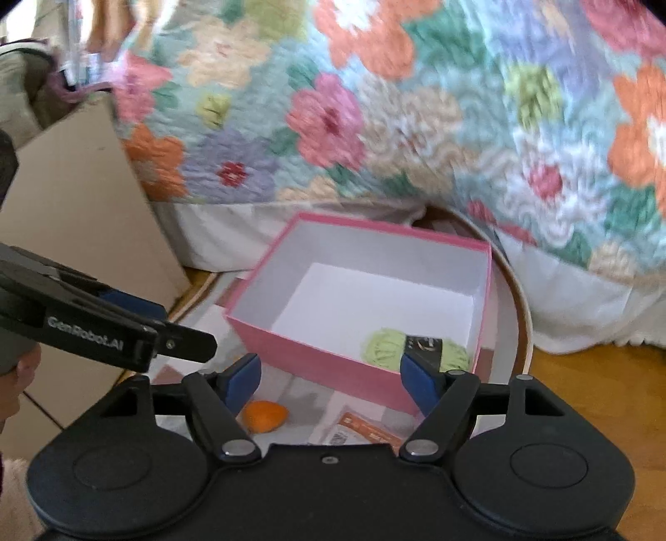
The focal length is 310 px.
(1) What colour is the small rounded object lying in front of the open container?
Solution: Orange
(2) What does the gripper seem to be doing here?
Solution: It seems to be moving small items into or out of an open box.
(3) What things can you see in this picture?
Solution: There is an open pink and white box, a green bundle of yarn with a black label, a small orange object, a flat packet, a floral quilt, a sheet of cardboard and black grippers.
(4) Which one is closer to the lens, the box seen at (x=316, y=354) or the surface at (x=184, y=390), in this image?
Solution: the surface at (x=184, y=390)
